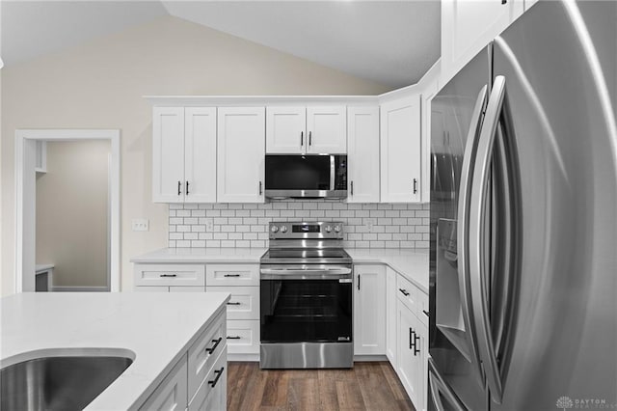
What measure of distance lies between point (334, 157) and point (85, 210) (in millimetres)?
4250

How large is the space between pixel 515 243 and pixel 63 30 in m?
4.27

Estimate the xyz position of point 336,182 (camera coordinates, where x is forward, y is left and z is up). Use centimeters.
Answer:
(345, -25, 20)

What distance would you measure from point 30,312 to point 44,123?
3.17m

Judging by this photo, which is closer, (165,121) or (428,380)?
(428,380)

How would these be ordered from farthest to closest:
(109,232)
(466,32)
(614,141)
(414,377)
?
(109,232) > (414,377) > (466,32) > (614,141)

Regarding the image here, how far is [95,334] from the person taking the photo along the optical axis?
120cm

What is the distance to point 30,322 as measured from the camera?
132cm

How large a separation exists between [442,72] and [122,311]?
1.51 metres

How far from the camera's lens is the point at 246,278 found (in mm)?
3248

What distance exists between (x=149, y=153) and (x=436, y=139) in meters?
3.31

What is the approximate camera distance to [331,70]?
389 centimetres

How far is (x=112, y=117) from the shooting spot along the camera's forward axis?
390 cm

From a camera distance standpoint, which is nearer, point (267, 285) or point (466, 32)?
point (466, 32)

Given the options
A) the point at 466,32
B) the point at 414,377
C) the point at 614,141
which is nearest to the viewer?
the point at 614,141

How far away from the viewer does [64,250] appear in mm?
5730

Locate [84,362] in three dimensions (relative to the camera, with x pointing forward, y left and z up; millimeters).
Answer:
(1092, 624, -436)

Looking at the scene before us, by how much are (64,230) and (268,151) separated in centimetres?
401

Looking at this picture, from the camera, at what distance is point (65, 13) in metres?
3.41

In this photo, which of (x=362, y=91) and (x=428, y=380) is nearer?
(x=428, y=380)

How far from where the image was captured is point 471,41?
1180 millimetres

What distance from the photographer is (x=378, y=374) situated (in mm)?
3049

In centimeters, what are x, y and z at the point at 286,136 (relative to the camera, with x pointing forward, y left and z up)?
(351, 19, 62)
